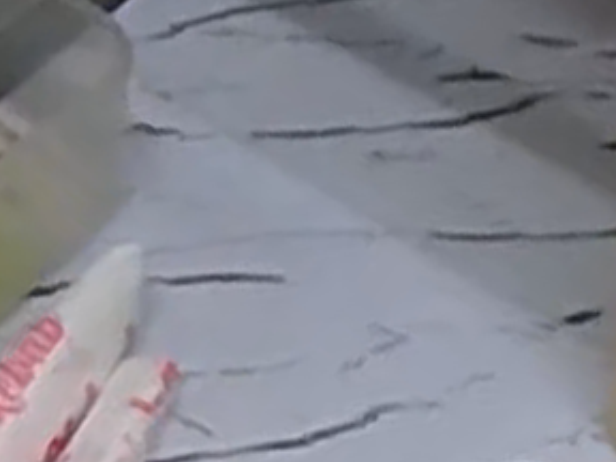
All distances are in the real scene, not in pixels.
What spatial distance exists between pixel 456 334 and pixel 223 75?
17.2cm

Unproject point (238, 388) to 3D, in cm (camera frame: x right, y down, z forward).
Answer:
(-2.7, 6.1, 65.8)

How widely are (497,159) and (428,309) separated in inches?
3.39

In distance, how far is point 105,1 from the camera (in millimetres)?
787

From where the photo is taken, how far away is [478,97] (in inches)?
29.72

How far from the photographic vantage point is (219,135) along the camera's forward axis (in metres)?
0.737

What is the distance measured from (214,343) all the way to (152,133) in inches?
4.42

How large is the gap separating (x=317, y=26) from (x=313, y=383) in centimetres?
19.5

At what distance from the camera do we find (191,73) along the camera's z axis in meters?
0.762

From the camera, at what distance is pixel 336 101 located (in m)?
0.752

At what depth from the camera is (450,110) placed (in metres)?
0.751

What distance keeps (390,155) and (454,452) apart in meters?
0.153

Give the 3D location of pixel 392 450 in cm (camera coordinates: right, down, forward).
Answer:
(3.2, 8.4, 64.2)

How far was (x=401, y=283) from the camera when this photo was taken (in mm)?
689

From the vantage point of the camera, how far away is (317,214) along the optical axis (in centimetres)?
70.8

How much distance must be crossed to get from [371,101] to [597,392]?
17.9 cm

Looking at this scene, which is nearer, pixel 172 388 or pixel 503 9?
pixel 172 388

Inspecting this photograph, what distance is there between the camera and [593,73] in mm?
763

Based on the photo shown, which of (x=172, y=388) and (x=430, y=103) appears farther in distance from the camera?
(x=430, y=103)

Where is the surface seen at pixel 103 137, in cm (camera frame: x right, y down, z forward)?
(-8.2, -3.7, 68.7)
